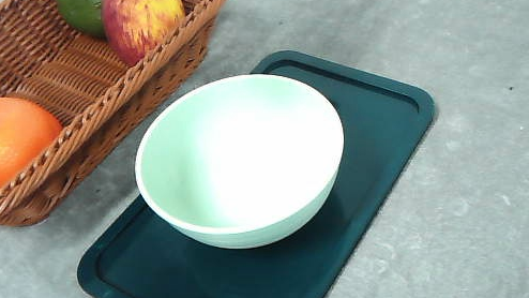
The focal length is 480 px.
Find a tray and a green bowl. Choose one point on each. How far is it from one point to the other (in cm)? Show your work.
Tray: pixel (168, 282), depth ≈ 32.8 cm
Green bowl: pixel (238, 164), depth ≈ 35.7 cm
Difference in the image plane ≈ 9.3 cm
Depth difference = 35.7 - 32.8 = 2.9 cm
Straight-line distance = √(difference in the image plane² + depth difference²) = √(9.3² + 2.9²) = 9.7 cm
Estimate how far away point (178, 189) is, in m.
0.33
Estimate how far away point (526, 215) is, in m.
0.33
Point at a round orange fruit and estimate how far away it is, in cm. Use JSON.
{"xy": [0, 134], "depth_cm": 33.4}
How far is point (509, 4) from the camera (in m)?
0.45
